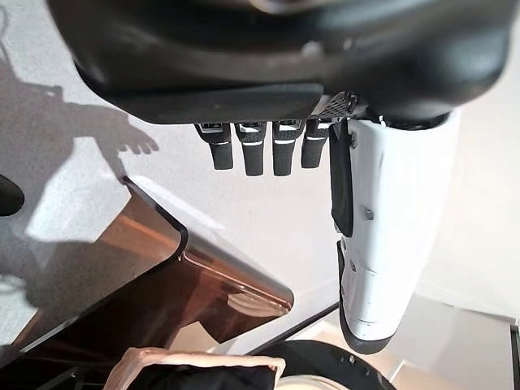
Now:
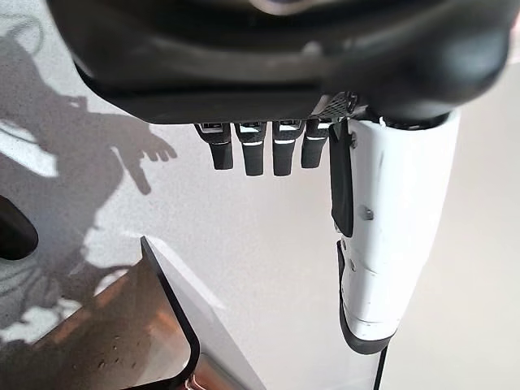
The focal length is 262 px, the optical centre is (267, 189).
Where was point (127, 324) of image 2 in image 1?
[138, 255]
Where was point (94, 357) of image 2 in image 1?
[117, 285]
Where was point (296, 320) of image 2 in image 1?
[294, 228]
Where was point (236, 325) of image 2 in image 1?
[239, 240]
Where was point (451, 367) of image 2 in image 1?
[439, 240]
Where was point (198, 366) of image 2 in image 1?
[187, 245]
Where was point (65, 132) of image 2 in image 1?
[4, 82]
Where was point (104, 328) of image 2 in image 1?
[118, 261]
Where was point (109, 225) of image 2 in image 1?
[87, 169]
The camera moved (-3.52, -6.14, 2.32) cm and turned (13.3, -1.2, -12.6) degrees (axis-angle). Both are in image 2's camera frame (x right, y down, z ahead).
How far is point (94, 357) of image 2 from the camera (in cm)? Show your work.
In image 1: (117, 285)
Lens distortion: small
Without the rotation = (117, 285) rotated by (-13.3, 1.2, 12.6) degrees = (83, 319)
Parallax in y = 319 - 357 = -38 px
Pixels from centre = 319 - 189 = 130 px
Depth = (focal length * move down - pixels from centre * move ahead) / parallax = (262 * (-6.14) - 130 * 2.32) / (-38) = (-1608.68 - 301.6) / (-38) = -1910.28 / (-38) = 50.3 cm
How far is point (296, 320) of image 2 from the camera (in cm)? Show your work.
In image 1: (294, 228)
Lens distortion: small
Without the rotation = (294, 228) rotated by (-13.3, 1.2, 12.6) degrees = (285, 299)
Parallax in y = 299 - 320 = -21 px
Pixels from centre = 299 - 189 = 110 px
Depth = (focal length * move down - pixels from centre * move ahead) / parallax = (262 * (-6.14) - 110 * 2.32) / (-21) = (-1608.68 - 255.2) / (-21) = -1863.88 / (-21) = 88.8 cm
